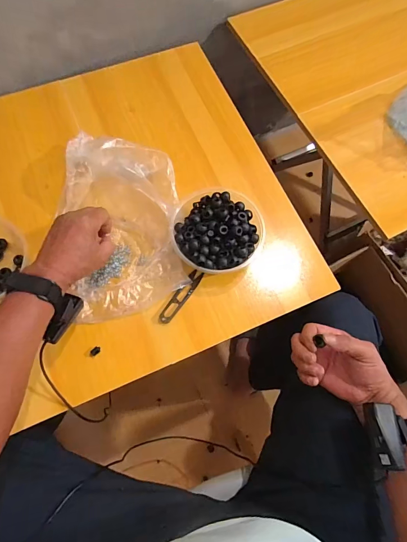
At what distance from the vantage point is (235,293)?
0.538 m

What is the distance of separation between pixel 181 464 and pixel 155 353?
0.563 meters

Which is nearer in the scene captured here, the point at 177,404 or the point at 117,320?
the point at 117,320

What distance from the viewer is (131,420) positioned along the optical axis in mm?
935

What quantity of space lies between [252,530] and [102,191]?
516 mm

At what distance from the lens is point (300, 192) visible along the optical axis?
3.738 feet

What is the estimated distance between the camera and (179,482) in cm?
87.5

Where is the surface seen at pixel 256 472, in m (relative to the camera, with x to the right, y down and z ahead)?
(0.083, 0.315, 0.520)

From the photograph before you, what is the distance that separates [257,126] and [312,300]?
2.913ft

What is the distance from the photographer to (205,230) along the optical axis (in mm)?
515

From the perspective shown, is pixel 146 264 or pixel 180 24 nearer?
pixel 146 264

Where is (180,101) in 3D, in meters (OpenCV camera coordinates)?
(-0.046, -0.333, 0.652)

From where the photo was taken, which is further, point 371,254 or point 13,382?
point 371,254

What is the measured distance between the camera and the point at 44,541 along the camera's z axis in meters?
0.436

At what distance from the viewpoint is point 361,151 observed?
25.81 inches

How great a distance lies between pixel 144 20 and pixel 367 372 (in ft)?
2.501

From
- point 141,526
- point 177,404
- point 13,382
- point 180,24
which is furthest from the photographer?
point 177,404

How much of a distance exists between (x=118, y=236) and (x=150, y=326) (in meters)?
0.163

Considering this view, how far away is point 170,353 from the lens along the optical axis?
500 millimetres

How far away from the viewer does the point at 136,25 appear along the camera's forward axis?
0.675 meters

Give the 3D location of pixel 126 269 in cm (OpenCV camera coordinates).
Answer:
(-12.6, -0.3, 54.2)

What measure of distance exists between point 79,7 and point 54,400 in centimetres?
66.5

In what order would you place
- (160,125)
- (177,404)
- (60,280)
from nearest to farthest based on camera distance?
(60,280) < (160,125) < (177,404)
